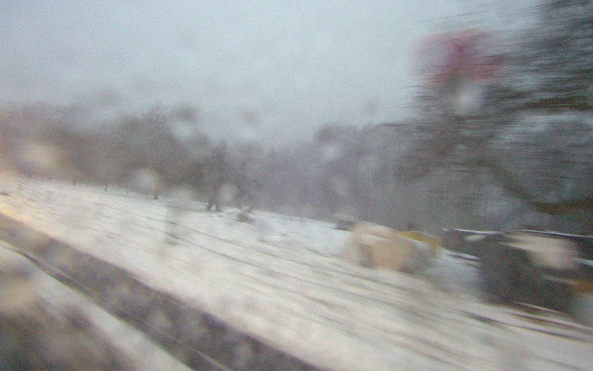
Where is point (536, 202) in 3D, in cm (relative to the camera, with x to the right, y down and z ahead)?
(567, 20, 725)

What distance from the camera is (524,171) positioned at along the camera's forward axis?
371cm

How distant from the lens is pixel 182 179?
2290 cm

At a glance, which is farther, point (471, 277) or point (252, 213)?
point (252, 213)

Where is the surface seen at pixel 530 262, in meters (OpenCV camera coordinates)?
(4.25, 1.20, 5.57)

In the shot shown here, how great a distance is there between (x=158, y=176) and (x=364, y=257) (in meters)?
26.0

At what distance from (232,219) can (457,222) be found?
51.4 ft

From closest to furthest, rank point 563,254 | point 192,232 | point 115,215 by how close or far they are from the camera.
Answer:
point 563,254, point 192,232, point 115,215

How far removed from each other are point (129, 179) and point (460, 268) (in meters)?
24.2

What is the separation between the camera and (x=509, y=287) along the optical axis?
5804 millimetres

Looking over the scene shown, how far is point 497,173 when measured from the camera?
808 centimetres

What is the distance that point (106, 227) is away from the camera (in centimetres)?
637

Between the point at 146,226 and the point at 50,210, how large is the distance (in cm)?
231

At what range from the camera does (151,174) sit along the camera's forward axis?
2957 cm

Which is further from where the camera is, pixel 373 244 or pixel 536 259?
pixel 373 244

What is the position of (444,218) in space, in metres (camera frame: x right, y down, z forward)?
(1.09, 0.18, 2.26)

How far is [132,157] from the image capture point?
26068 mm

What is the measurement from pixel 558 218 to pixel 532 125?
10.7 feet

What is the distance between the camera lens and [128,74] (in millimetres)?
1018

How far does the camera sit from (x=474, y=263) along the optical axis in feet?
50.8

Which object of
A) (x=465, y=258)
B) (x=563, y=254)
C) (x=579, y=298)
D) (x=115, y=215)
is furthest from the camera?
(x=465, y=258)

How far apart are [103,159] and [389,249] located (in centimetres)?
3383

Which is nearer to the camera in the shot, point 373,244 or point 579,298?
point 579,298
